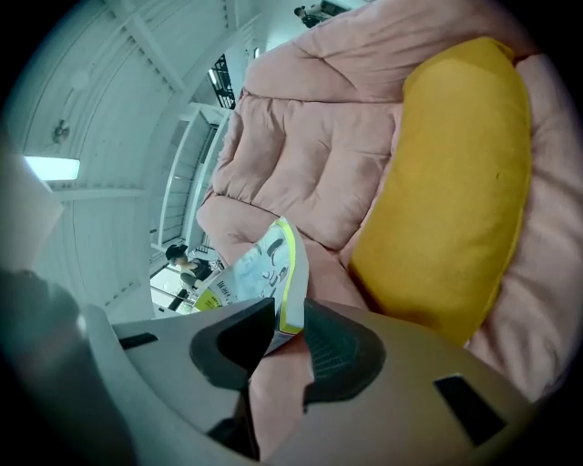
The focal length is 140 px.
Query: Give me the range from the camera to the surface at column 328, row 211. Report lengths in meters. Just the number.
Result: 0.316
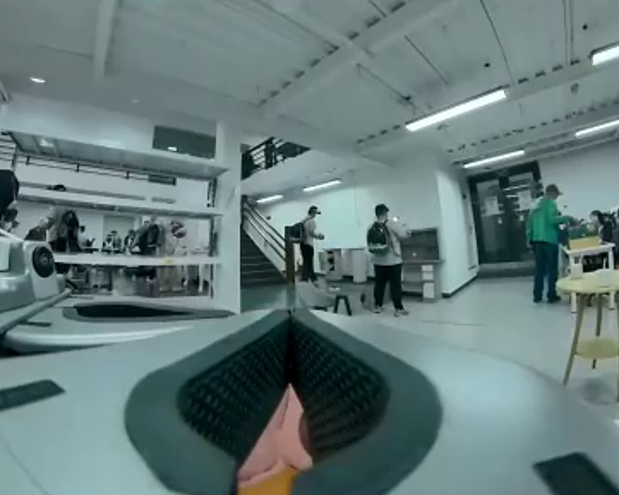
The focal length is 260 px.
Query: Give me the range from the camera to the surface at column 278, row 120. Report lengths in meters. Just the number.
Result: 3.194
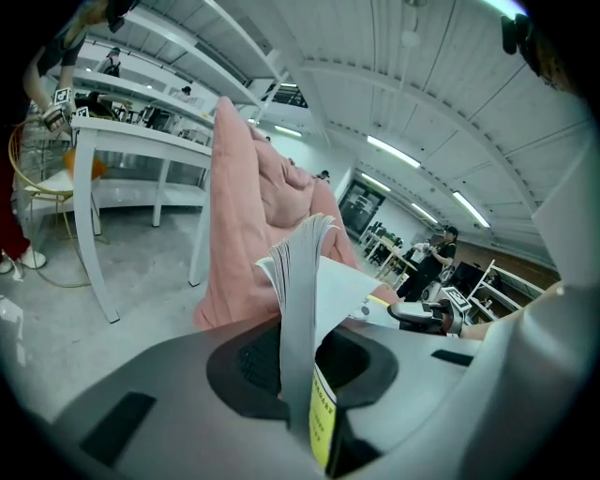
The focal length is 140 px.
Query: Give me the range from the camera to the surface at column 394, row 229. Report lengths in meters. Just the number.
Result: 4.824
